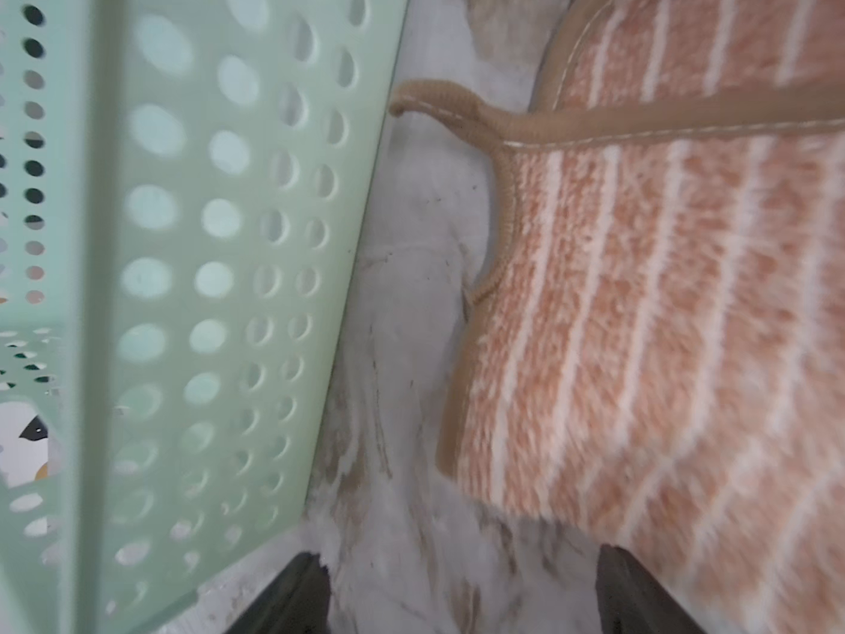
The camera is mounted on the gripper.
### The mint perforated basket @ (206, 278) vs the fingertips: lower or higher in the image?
higher

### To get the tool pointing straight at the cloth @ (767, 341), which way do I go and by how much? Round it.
right 3 inches, up 2 inches

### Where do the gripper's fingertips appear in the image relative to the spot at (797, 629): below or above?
above

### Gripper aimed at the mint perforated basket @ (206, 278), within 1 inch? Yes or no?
no

